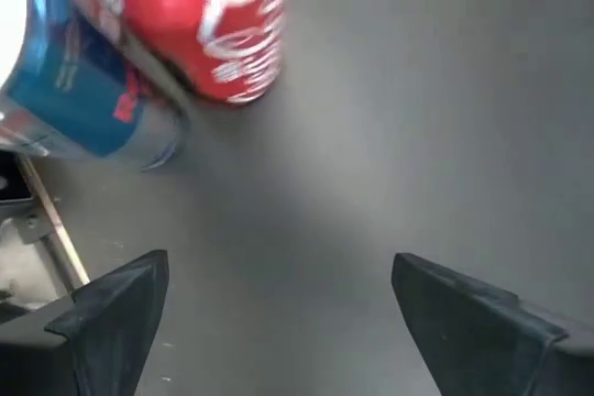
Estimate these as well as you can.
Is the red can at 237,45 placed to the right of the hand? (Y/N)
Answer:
N.
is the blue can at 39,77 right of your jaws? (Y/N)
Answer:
N.
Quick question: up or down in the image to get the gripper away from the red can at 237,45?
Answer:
down
